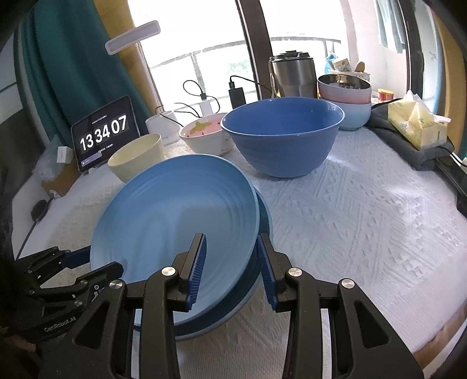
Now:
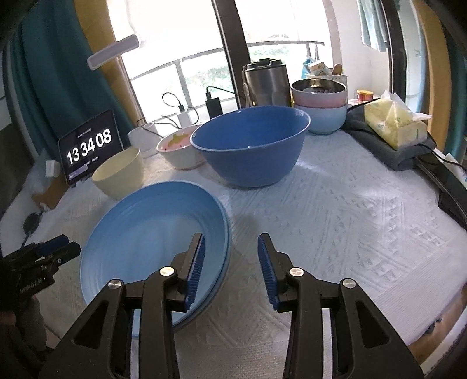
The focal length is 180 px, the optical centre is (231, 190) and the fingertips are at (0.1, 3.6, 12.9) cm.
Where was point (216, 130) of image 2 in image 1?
[248, 117]
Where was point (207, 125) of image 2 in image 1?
[238, 111]
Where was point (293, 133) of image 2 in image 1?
[326, 125]
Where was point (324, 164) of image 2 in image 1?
[352, 159]
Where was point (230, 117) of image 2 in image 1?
[261, 105]
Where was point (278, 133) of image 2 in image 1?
[309, 125]
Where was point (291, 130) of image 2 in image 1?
[322, 122]
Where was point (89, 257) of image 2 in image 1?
[99, 241]
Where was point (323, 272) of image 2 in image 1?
[358, 267]
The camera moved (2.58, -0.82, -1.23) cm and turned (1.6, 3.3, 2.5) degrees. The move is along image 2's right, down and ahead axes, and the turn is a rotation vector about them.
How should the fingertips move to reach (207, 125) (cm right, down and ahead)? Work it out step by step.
Match in image 1: (238, 111)
Lens distortion: too large to triangulate
Estimated depth ≈ 27.7 cm
Right of the camera ≈ -3.7 cm
Down from the camera ≈ -10.6 cm
From the fingertips = (right, down, depth) - fingertips = (-3.7, -10.6, 27.7) - (0.1, 3.6, 12.9) = (-3.8, -14.2, 14.8) cm
Would the fingertips close on that exact spot? no
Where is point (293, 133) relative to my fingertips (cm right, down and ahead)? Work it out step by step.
Match in image 1: (326, 125)
Lens distortion: too large to triangulate
Estimated depth ≈ 25.4 cm
Right of the camera ≈ 9.5 cm
Down from the camera ≈ -8.7 cm
From the fingertips = (right, down, depth) - fingertips = (9.5, -8.7, 25.4) - (0.1, 3.6, 12.9) = (9.4, -12.3, 12.5) cm
Would the fingertips close on that exact spot? no
